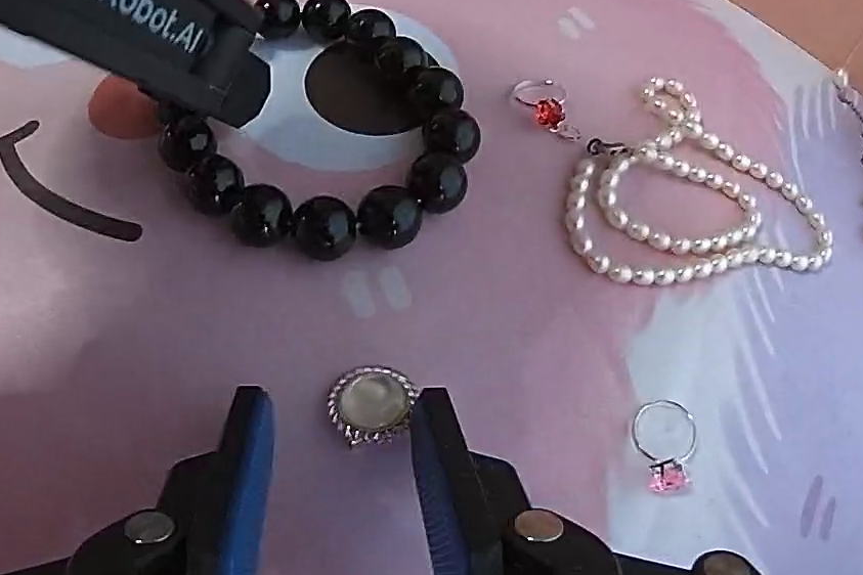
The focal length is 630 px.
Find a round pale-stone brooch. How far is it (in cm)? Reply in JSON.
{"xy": [371, 408], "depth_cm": 13.7}
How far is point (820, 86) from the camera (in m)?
0.190
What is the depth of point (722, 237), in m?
0.154
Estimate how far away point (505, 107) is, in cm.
18.0
